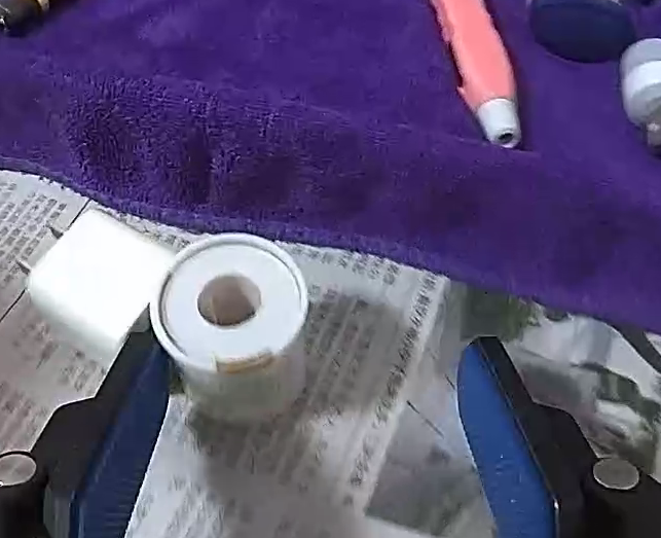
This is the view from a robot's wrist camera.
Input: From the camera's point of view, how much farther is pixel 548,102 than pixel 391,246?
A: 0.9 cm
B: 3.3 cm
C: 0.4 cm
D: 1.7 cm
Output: B
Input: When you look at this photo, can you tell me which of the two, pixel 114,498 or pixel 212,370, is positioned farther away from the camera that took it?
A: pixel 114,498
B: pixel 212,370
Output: B
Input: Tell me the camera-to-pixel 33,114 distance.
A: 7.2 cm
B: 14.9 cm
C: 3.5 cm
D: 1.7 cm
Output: B
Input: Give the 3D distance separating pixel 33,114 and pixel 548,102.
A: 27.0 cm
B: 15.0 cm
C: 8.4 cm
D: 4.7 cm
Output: B
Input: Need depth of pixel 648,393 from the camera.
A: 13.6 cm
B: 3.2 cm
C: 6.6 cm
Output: A
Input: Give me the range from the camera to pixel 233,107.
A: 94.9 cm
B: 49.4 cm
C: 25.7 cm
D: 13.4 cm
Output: D
